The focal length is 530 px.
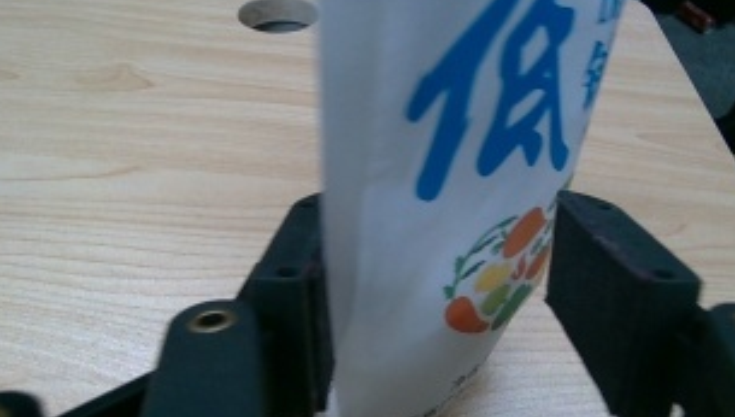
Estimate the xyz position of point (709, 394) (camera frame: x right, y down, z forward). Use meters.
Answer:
(0.043, 0.023, 0.063)

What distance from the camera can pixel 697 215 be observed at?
21.7 centimetres

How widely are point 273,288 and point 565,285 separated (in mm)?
52

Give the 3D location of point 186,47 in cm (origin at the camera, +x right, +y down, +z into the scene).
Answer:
(-10.0, -9.0, 30.2)

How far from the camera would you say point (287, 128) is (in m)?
0.253

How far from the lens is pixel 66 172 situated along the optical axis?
0.229 m

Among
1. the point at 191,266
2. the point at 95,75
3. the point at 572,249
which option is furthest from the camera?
the point at 95,75

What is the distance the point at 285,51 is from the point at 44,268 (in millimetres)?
168

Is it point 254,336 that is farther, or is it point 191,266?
point 191,266

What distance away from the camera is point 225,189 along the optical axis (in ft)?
0.734

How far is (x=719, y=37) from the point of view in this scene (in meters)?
1.685

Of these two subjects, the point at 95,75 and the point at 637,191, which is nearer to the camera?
the point at 637,191

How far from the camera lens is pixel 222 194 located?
0.728ft

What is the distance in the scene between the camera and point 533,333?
0.579 feet

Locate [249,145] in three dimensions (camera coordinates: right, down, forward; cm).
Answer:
(-5.3, -2.8, 24.4)

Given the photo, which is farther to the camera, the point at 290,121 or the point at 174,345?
the point at 290,121

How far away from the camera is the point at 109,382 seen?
0.164m

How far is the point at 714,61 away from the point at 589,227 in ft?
6.152

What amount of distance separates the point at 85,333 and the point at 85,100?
136mm

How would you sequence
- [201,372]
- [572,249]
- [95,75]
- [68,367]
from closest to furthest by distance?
[201,372], [572,249], [68,367], [95,75]

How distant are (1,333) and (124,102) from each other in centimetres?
12.8

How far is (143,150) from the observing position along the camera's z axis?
0.239 metres

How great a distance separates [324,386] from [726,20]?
2.162m
